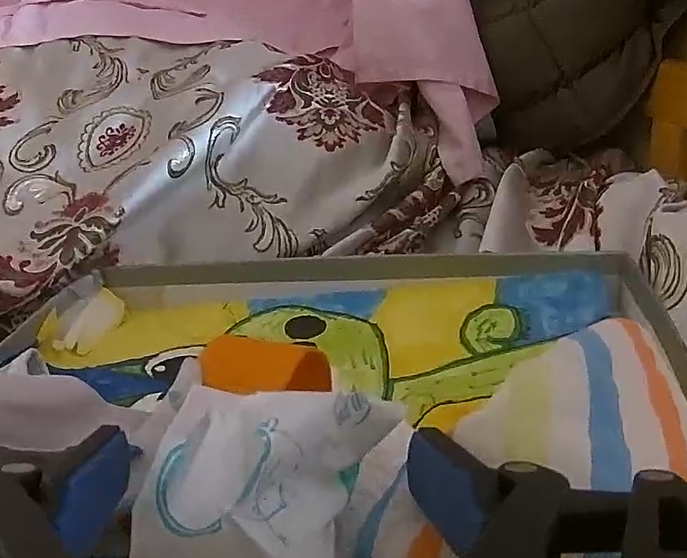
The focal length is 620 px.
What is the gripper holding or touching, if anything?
Possibly the crumpled white cloth
Give me the range from the camera to the spot at [147, 134]. In millimetres, please. Answer in JSON.
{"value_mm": 474}
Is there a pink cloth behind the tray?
Yes, a pink cloth is draped at the top of the photo.
If I'm looking through this camera, how far away is the white printed cloth near [261, 476], in millimetres? Answer in JSON.
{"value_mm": 154}
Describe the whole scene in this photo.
A shallow tray with a colourful hand-painted picture inside holds some crumpled cloths and an orange curved object. Two blue and black gripper fingers reach in from the bottom of the view. Behind the tray are a pale fabric with dark red and brown floral patterns, a pink cloth and a dark quilted item.
Please report how much more distance separates the camera from the orange roll near [269, 366] than from the striped cloth near [590, 401]. In millimetres, please. Answer in JSON.
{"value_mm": 67}
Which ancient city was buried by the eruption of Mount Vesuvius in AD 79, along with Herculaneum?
Pompeii
Judging from the image, how far is the striped cloth near [590, 401] from the white printed cloth near [261, 476], in millimetres? Answer in JSON.
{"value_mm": 89}
